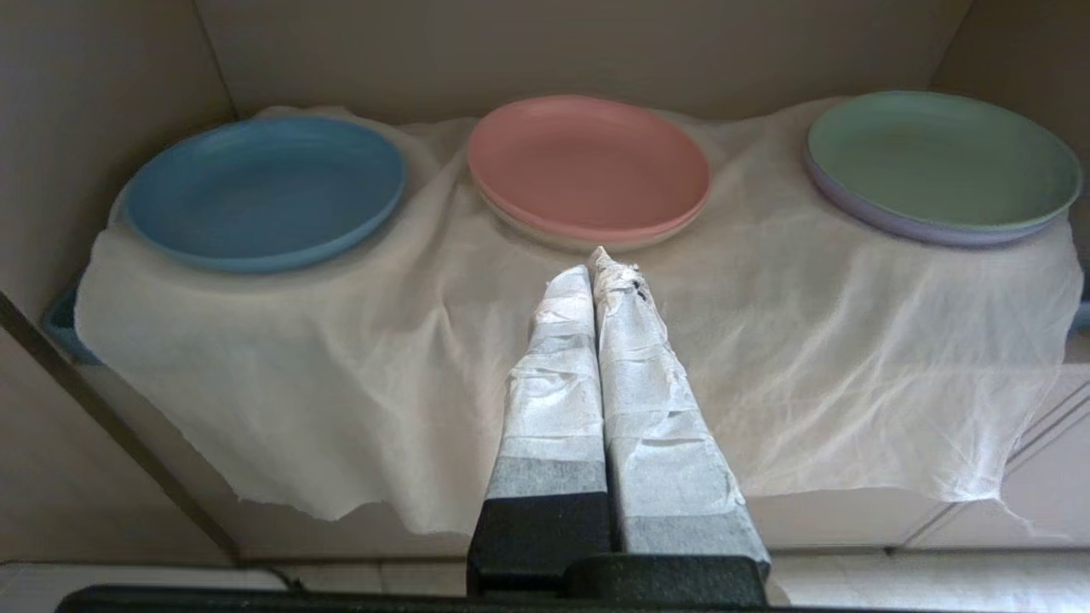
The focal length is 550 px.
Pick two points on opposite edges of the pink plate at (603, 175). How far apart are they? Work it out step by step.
Real size ≈ 18.5 cm
Endpoints: (468, 152), (708, 194)
Size in the image = √((708 - 468)² + (194 - 152)²) = 244 px
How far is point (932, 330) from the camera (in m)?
0.416
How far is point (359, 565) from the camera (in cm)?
68.6
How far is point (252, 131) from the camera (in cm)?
47.4
